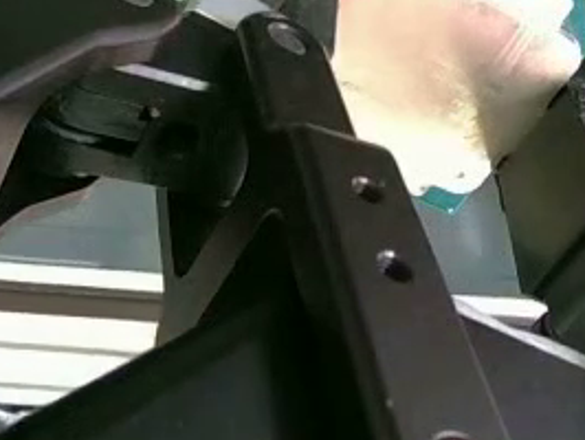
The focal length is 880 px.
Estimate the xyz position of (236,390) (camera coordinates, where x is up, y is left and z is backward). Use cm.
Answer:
(-1.3, 0.4, -7.1)

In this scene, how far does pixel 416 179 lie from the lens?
0.524 ft

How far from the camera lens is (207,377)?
0.232 ft

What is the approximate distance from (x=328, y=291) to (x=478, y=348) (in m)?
0.019

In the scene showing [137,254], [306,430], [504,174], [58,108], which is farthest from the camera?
[137,254]

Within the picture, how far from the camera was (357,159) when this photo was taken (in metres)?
0.090

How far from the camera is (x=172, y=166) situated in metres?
0.110

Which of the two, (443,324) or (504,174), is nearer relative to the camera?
(443,324)

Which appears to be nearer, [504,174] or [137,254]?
[504,174]

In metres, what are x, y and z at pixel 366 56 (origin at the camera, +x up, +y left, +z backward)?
(0.027, -0.012, -0.141)

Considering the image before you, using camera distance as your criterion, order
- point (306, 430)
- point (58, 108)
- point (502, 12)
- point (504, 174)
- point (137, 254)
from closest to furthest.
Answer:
1. point (306, 430)
2. point (58, 108)
3. point (502, 12)
4. point (504, 174)
5. point (137, 254)

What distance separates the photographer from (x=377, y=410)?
6.6 centimetres

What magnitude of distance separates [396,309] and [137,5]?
0.163 ft

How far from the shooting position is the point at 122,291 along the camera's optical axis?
25.3cm

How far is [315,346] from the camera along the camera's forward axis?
0.076 metres

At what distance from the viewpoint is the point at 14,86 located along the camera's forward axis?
85 mm

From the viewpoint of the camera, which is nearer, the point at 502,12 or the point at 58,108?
the point at 58,108

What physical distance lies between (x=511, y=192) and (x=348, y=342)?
0.087 meters

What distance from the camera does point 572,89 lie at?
14.3 centimetres

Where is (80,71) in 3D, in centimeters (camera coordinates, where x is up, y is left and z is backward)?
(1.6, 2.3, -9.4)

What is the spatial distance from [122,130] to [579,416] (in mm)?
60
